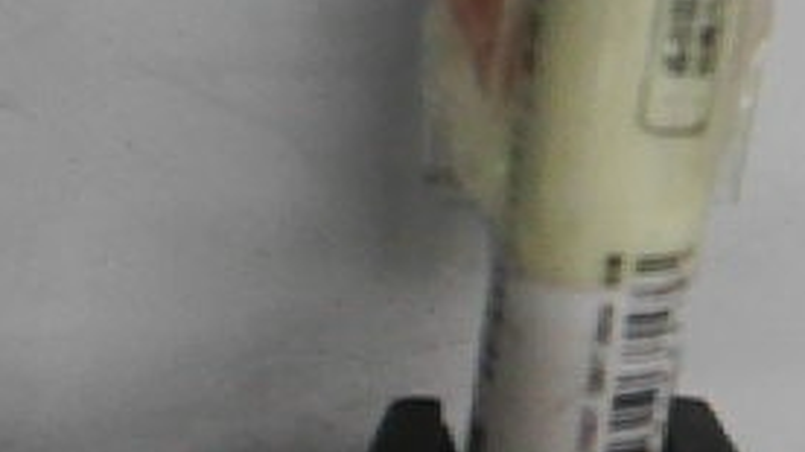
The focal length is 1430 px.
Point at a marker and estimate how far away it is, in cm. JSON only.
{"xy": [646, 21], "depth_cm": 9.9}
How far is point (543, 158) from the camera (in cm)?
10.2
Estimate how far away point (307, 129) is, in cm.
14.9
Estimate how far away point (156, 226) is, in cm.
14.9
